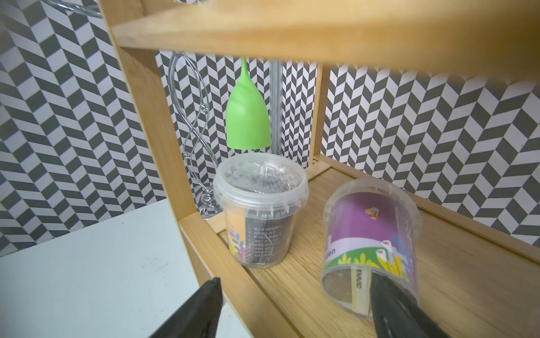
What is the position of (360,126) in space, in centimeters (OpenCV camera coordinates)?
(17.8, -11.3, 44.8)

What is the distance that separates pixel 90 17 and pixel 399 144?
642mm

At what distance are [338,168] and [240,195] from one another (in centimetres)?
19.8

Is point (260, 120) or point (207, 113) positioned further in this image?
point (207, 113)

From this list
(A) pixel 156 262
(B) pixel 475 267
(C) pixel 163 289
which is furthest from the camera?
(A) pixel 156 262

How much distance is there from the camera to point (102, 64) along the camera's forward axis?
1.252 feet

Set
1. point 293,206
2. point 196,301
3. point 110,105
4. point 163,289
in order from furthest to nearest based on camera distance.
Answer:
point 110,105, point 163,289, point 293,206, point 196,301

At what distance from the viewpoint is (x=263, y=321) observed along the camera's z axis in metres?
0.119

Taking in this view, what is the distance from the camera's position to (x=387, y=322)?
0.076 metres

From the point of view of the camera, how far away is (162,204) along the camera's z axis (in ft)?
1.523

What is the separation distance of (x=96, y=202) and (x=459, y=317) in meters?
0.658

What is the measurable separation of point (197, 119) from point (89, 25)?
0.243m

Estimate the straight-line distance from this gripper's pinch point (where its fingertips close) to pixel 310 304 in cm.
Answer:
5.4

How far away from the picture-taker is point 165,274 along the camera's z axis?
0.322m

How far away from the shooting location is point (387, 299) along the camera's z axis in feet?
0.245

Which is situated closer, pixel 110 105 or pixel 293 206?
pixel 293 206

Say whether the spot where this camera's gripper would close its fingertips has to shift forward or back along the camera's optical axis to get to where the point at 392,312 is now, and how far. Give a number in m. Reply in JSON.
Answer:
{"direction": "back", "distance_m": 0.024}

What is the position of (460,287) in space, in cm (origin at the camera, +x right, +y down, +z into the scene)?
(14.0, 8.2, 15.0)

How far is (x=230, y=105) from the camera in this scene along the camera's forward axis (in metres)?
0.316

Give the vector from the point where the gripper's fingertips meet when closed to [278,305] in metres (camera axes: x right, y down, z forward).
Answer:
(-0.005, 0.032, 0.036)

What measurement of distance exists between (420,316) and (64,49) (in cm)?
59.5

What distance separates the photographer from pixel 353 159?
49.4 cm

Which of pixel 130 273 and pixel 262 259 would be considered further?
pixel 130 273

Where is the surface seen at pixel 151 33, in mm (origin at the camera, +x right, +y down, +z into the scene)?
(-66, -66, 93)

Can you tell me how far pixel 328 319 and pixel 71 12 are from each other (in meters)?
0.586

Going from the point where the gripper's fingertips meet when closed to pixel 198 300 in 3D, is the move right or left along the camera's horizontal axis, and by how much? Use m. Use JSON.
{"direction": "left", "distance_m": 0.035}

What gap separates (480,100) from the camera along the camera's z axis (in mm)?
291
